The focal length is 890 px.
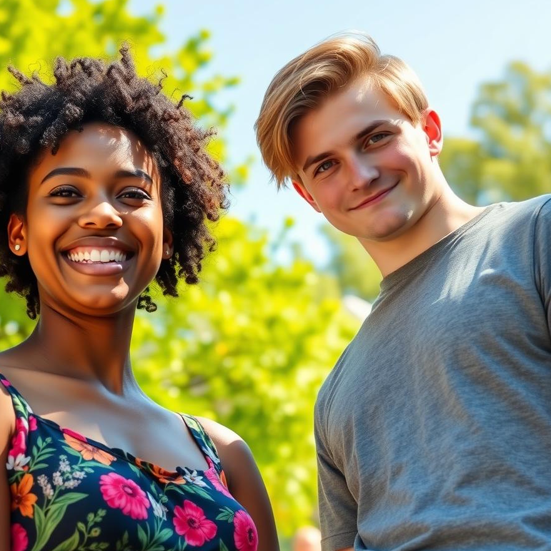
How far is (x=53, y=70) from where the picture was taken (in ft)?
9.37

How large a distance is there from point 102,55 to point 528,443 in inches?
236

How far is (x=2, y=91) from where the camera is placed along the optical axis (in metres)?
2.90

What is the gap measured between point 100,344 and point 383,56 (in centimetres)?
129

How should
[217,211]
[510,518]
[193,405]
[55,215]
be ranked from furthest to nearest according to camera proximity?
[193,405], [217,211], [55,215], [510,518]

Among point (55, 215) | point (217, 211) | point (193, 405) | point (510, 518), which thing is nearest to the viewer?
point (510, 518)

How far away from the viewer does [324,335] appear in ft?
30.2

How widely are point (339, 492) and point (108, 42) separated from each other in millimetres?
6736

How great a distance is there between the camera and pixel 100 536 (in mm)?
2206

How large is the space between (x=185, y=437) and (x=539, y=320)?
3.80ft

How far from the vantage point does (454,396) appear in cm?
230

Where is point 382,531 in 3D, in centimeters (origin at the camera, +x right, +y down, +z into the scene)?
(28, 67, 234)

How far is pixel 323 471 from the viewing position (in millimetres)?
2819

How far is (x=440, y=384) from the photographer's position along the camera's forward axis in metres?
2.37

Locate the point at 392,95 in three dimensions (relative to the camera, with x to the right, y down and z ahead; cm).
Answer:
(36, -56, 274)

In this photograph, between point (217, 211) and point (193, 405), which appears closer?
point (217, 211)

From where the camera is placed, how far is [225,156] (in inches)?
352

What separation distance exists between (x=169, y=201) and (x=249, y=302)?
20.4ft

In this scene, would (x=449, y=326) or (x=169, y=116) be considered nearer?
(x=449, y=326)

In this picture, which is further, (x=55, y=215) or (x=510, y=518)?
(x=55, y=215)

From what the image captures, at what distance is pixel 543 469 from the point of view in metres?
2.16

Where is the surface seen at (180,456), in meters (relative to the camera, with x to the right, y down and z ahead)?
(-0.28, 0.54, 2.66)

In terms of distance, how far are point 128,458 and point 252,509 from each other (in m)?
0.58
